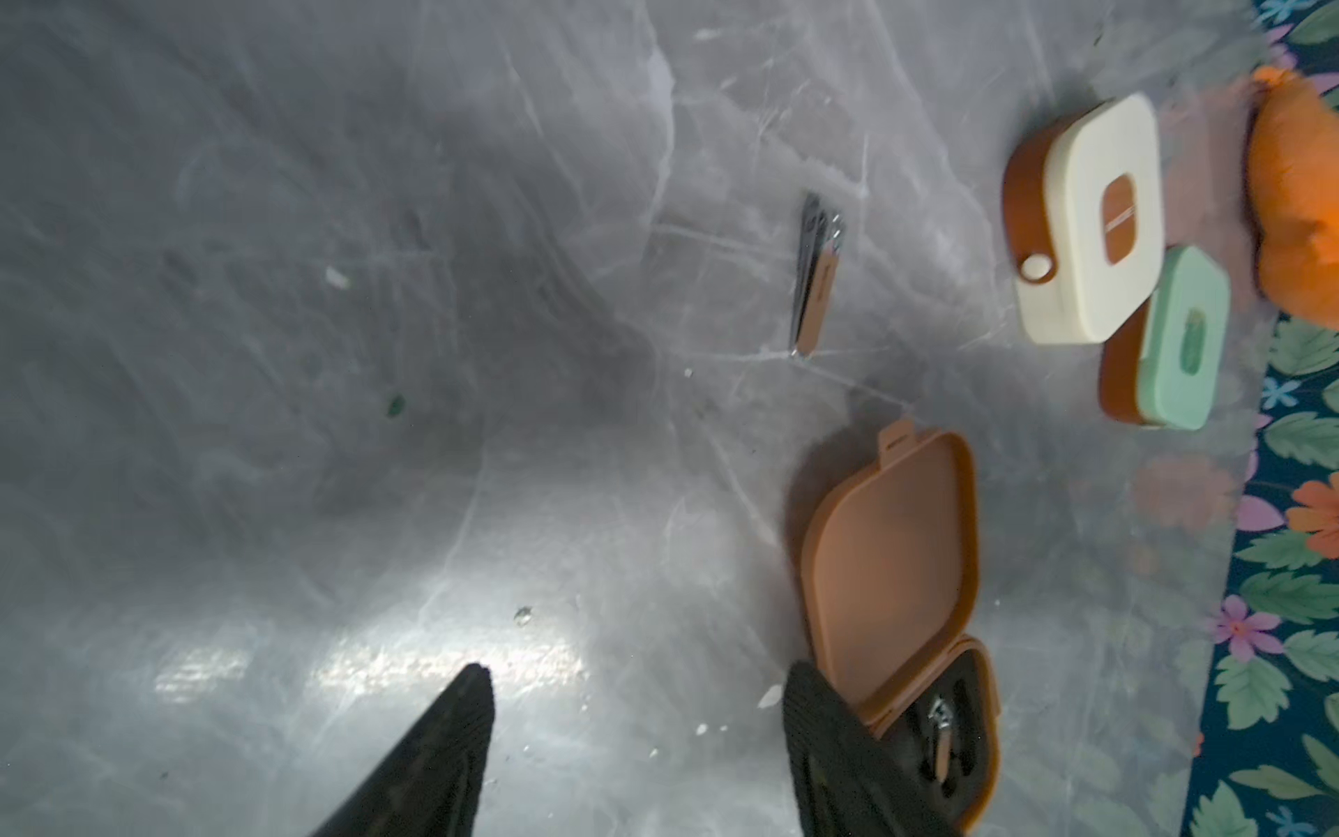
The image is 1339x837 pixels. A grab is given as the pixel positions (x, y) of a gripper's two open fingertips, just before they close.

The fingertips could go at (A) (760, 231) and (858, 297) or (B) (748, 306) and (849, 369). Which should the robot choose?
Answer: A

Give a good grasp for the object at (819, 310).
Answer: [[778, 256], [838, 295]]

